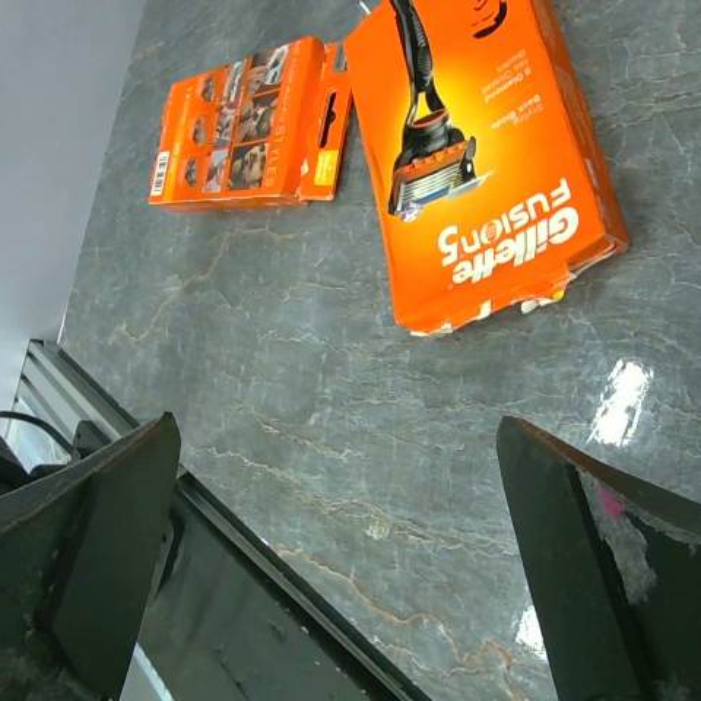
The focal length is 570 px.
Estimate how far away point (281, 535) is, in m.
0.338
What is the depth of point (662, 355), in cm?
20.9
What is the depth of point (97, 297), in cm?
56.9
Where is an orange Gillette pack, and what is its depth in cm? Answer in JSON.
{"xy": [498, 208], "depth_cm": 23.9}
